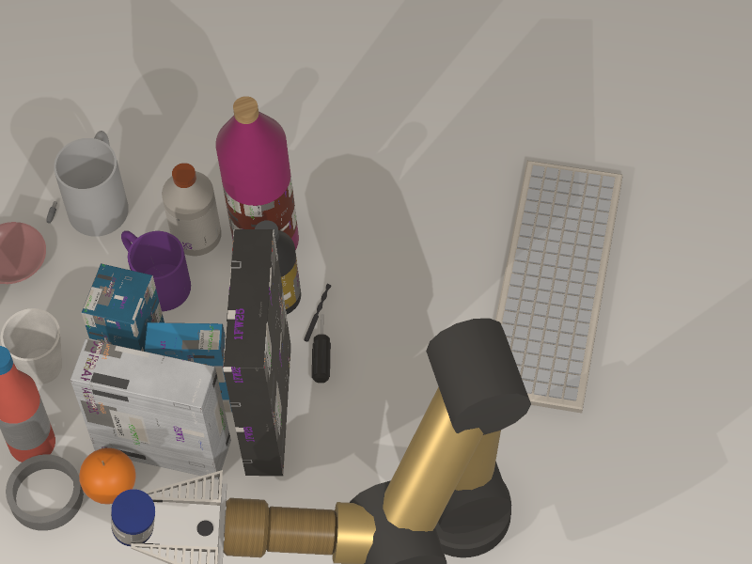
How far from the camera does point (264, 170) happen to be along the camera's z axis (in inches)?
104.62

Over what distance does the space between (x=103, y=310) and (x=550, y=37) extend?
807 millimetres

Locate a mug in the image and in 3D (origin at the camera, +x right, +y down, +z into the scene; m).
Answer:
(91,185), at (-0.385, -0.131, 2.923)

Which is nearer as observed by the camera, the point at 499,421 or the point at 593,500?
the point at 499,421

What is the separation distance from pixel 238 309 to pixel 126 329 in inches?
7.37

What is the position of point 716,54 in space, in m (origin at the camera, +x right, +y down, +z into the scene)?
(0.474, -0.316, 3.000)

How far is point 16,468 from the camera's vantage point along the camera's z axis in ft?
8.840

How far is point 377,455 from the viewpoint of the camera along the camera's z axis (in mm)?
2712

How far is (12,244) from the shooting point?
2882mm

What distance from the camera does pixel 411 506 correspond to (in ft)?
7.836

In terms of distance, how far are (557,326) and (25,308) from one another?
0.698 meters

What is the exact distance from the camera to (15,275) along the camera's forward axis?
2.857 metres

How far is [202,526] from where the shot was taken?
2.670 m

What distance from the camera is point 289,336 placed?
2761mm

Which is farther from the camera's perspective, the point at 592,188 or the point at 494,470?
the point at 592,188

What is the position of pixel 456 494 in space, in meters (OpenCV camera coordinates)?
(0.094, 0.249, 2.525)

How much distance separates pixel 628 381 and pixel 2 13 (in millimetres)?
1049

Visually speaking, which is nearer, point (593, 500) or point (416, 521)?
point (416, 521)
